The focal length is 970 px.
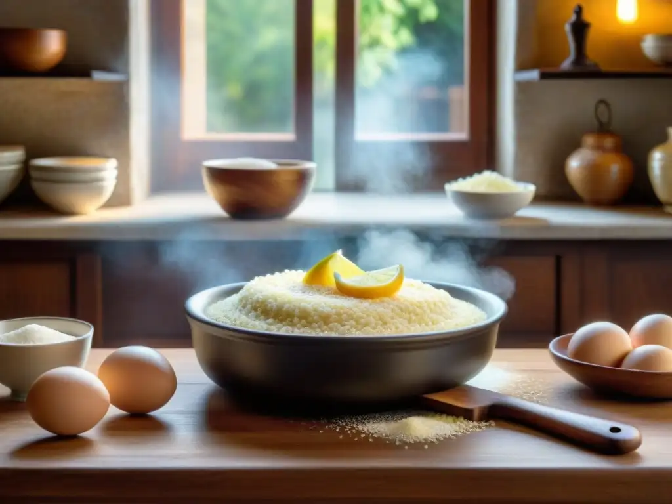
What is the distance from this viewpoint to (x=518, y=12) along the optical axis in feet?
10.4

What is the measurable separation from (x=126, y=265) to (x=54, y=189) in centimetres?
32

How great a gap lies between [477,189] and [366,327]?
1.63 meters

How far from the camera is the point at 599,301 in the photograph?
8.95ft

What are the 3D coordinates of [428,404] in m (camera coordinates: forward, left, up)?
(1.23, -0.12, -0.19)

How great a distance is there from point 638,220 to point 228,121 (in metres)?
1.51

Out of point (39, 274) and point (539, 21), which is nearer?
point (39, 274)

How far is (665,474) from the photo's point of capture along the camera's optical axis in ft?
3.41

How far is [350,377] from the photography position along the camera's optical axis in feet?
3.82

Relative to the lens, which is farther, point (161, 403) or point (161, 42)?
point (161, 42)

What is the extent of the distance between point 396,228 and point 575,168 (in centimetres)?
77

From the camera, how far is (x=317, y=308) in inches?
48.2

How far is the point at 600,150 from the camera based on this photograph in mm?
3113

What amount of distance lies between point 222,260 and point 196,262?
0.24ft

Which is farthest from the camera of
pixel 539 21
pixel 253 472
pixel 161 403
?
pixel 539 21

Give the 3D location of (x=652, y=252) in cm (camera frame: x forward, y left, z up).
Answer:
(273, -89, 0)

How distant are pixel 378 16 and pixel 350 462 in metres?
2.60

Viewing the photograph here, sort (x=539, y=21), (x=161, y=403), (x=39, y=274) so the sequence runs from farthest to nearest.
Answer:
(x=539, y=21) → (x=39, y=274) → (x=161, y=403)

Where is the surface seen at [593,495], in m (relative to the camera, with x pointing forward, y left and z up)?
(1.04, -0.27, -0.26)

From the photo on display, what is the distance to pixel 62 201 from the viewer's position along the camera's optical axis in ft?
9.18

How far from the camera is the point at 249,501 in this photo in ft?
3.42

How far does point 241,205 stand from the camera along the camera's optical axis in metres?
2.74

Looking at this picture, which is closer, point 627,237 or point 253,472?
point 253,472
